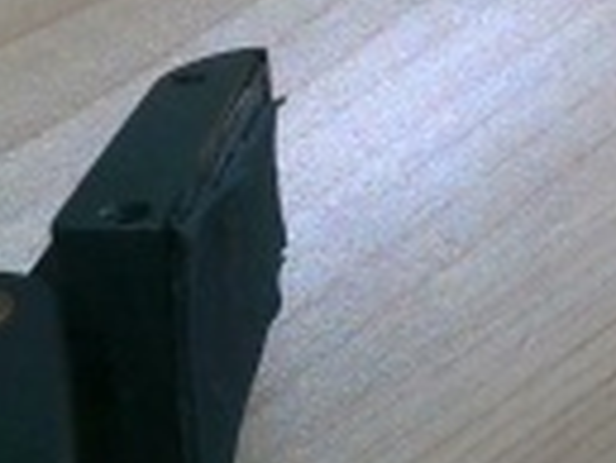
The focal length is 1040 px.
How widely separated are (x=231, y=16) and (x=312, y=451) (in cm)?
6.1

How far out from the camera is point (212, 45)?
147mm

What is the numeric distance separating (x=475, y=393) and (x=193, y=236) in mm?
65

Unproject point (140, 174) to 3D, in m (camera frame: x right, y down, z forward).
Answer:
(-0.013, -0.005, 0.086)

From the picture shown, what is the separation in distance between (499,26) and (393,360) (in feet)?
0.179

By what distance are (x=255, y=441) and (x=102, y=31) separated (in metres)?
0.059

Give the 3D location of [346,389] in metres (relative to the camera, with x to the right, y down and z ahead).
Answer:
(0.005, 0.019, 0.132)

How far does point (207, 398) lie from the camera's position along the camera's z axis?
0.283 ft

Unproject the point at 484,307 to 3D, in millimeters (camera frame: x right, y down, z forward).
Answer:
(24, 10, 138)

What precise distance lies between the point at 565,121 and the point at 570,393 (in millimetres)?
40

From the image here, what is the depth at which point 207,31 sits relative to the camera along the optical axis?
0.483ft

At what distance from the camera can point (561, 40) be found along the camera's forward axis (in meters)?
0.154

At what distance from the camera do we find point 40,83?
142 millimetres

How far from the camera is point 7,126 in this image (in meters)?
0.139

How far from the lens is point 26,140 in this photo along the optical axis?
0.139m

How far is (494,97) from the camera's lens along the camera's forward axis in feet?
0.490

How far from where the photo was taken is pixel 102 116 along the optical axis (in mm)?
141
